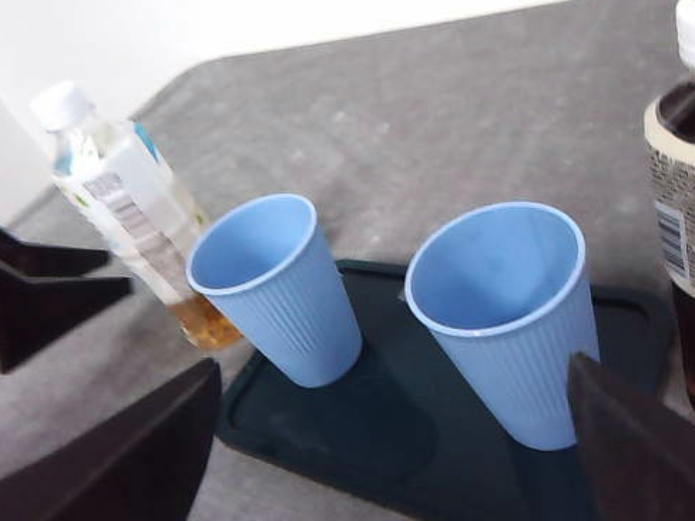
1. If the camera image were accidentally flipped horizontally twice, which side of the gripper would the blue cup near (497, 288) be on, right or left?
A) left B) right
B) right
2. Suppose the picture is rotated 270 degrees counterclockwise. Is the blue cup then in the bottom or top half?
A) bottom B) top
A) bottom
